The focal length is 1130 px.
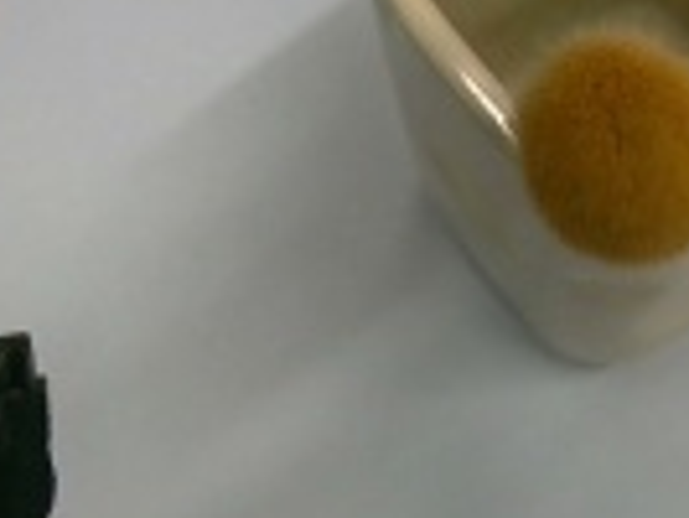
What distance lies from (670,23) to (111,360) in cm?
16.3

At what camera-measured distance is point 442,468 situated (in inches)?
10.57

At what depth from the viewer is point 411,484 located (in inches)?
10.57

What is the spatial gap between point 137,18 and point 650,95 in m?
0.222

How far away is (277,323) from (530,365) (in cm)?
6.5

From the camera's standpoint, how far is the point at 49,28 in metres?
0.325

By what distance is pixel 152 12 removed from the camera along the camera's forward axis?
1.053 ft

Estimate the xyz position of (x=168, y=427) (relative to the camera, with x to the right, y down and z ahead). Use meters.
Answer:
(-0.044, 0.043, 0.283)

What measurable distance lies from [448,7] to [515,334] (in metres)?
0.085

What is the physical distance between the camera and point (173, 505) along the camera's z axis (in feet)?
0.906

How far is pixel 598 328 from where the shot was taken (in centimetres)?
23.3

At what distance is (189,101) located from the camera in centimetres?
31.1

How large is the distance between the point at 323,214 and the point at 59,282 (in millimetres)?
73

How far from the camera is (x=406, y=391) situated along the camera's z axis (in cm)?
27.6

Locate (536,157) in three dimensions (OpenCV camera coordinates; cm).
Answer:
(2.2, -1.1, 13.1)

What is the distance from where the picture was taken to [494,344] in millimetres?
276

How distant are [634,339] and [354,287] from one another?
7.5 centimetres

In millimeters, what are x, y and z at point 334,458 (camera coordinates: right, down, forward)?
(-2, 49, 273)
